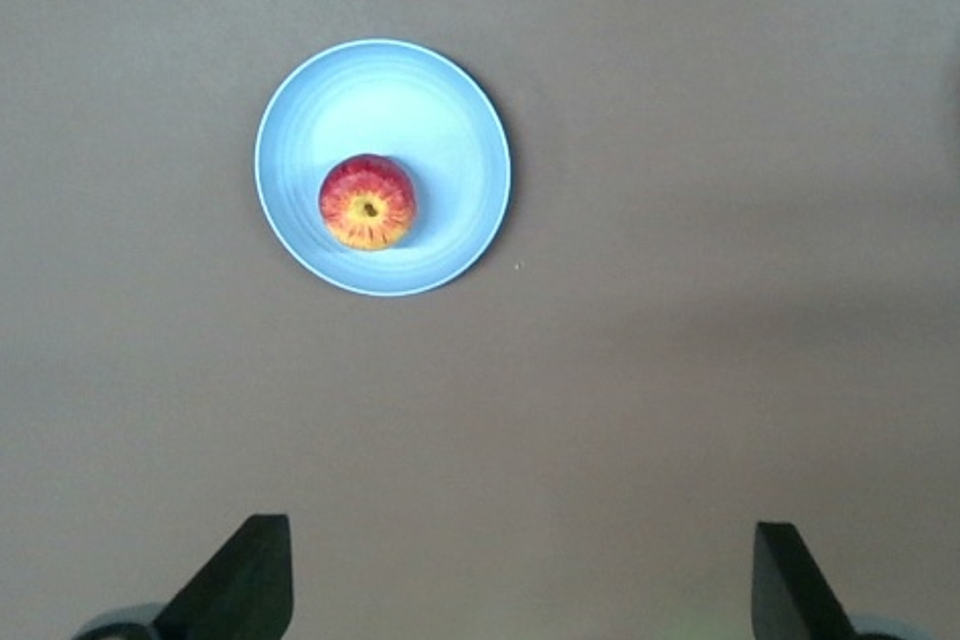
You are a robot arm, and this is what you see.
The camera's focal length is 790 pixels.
Q1. Let's figure out how wide the blue plate is. In inches, please.
A1. 7.8 in

Q2. Let's figure out how wide the apple is. In inches, please.
A2. 2.7 in

